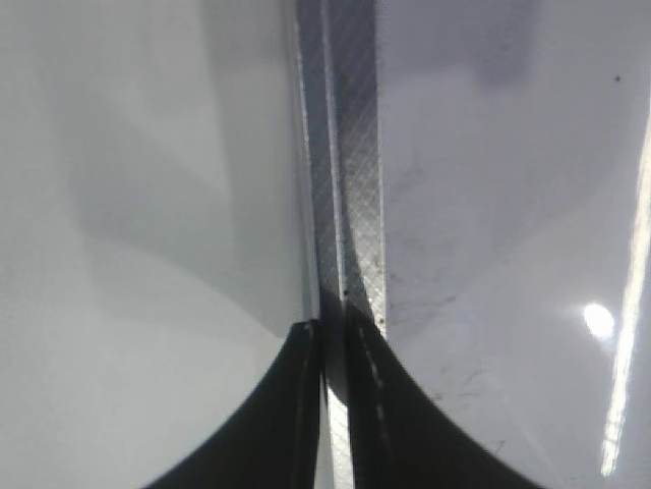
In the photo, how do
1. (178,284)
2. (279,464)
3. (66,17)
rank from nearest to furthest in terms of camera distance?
(279,464) → (66,17) → (178,284)

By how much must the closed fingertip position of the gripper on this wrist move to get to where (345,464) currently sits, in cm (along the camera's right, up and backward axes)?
(0.3, -2.7, -1.4)

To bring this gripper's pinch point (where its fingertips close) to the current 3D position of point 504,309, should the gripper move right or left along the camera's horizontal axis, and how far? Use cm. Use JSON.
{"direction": "right", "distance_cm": 4.1}

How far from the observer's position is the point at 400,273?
0.114m

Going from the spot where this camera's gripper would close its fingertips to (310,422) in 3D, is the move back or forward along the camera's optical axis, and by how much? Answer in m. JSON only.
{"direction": "back", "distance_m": 0.039}

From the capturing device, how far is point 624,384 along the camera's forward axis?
14.0 centimetres

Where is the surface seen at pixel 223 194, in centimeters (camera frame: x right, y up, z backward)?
(-2.1, 0.7, -10.4)

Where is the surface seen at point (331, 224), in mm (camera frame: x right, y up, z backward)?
(1, 1, -107)

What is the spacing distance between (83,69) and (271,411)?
2.70 inches

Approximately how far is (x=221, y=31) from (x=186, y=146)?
0.023 metres

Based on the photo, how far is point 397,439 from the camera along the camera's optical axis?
7.2cm

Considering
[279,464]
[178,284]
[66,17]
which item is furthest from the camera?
[178,284]

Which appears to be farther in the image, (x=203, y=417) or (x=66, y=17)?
(x=203, y=417)

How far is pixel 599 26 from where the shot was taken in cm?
10.1

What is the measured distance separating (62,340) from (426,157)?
8.8cm

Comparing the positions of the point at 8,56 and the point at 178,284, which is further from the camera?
the point at 178,284

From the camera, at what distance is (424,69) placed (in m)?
0.098

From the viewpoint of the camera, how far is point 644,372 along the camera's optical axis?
0.140 metres

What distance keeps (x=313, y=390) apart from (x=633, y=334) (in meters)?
0.095

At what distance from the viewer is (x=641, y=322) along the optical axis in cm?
13.3

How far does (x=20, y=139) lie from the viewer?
9.4 centimetres

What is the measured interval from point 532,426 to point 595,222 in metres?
0.060

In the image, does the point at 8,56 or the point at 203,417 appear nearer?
the point at 8,56

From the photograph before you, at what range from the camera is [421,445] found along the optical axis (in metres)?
0.071

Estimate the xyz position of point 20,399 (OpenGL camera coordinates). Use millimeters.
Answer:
(-69, -39, -114)

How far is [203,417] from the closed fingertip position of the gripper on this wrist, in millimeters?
35
